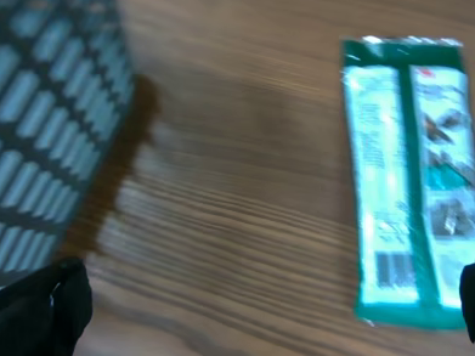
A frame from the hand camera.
### Pick the larger one by real-world size: the package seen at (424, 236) or the barcode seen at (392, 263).
The package

### The spot occupied by the barcode seen at (392, 263) is where the package seen at (424, 236) needs to end up; what move in the camera's left/right, up/down and forward/back directions gets it there?
Left 33mm; down 20mm; back 13mm

